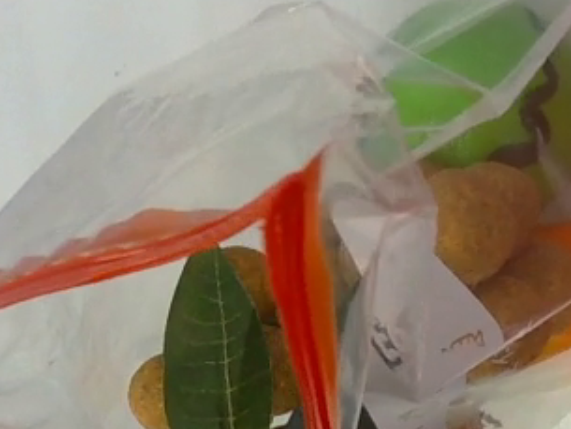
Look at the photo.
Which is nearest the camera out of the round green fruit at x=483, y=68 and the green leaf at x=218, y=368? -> It looks like the green leaf is nearer.
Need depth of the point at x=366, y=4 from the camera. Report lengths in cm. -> Close to 33.9 cm.
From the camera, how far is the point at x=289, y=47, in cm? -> The depth is 37.0 cm.
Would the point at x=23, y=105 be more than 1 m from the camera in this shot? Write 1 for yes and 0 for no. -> 0
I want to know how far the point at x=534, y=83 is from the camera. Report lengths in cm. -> Roughly 27.8 cm from the viewpoint.
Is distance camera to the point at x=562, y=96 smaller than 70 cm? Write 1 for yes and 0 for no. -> 1
